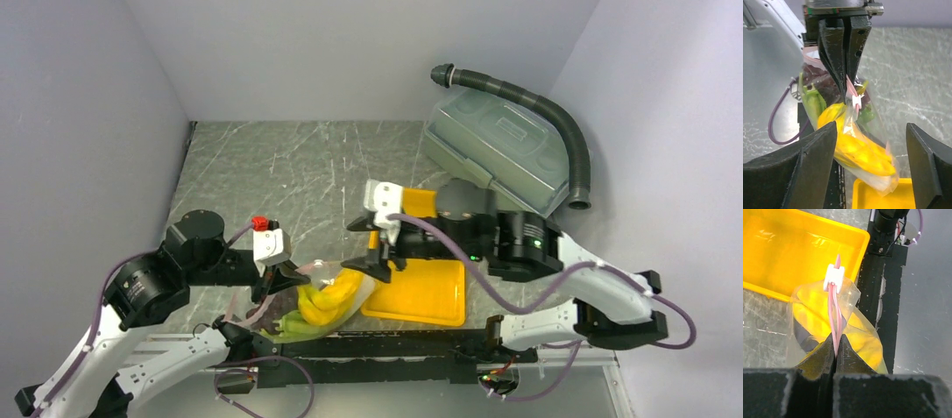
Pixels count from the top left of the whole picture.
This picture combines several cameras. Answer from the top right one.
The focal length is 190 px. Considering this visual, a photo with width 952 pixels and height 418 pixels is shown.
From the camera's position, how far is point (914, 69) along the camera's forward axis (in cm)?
65.8

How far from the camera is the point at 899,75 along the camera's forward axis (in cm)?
64.8

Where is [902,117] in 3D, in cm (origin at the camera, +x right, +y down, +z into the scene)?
(17.7, 4.0, 58.5)

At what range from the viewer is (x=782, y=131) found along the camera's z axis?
0.571 metres

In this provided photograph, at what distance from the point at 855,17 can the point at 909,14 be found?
0.625m

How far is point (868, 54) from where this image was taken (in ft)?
2.246

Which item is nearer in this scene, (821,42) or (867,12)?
(867,12)

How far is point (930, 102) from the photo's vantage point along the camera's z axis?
60.2cm

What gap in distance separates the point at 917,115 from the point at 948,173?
56.5 centimetres

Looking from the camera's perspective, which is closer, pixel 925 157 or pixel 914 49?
pixel 925 157

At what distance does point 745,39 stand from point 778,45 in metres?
0.112

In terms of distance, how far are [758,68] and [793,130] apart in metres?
0.247

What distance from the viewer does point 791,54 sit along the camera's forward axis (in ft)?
2.234

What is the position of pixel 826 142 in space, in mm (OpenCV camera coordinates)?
(-13, 24, 123)

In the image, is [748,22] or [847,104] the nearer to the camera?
[847,104]

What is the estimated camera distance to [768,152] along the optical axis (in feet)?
1.798

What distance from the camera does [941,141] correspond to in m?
0.550
